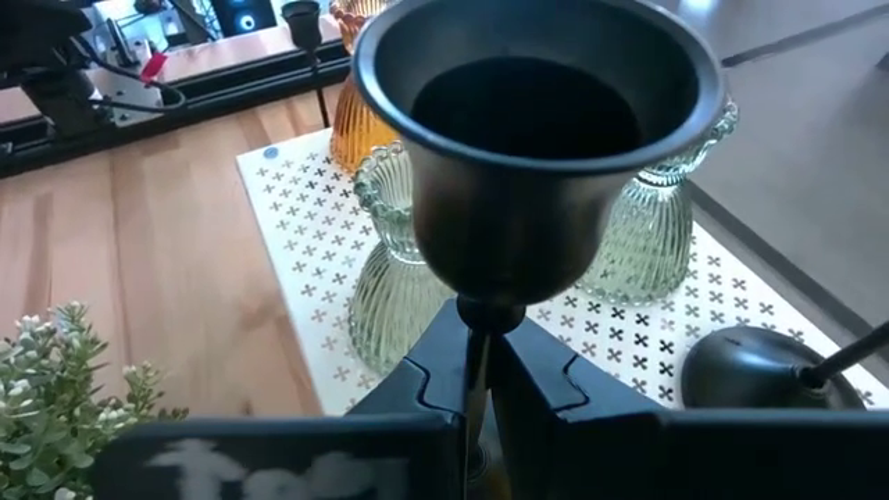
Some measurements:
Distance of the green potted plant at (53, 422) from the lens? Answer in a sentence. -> The green potted plant at (53, 422) lies at roughly 16.0 centimetres from the camera.
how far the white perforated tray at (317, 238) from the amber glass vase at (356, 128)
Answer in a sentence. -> The 3D distance between the white perforated tray at (317, 238) and the amber glass vase at (356, 128) comes to 6.7 centimetres.
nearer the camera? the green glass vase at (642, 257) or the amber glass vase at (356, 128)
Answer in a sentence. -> Measured from the camera, the closer of the green glass vase at (642, 257) and the amber glass vase at (356, 128) is the green glass vase.
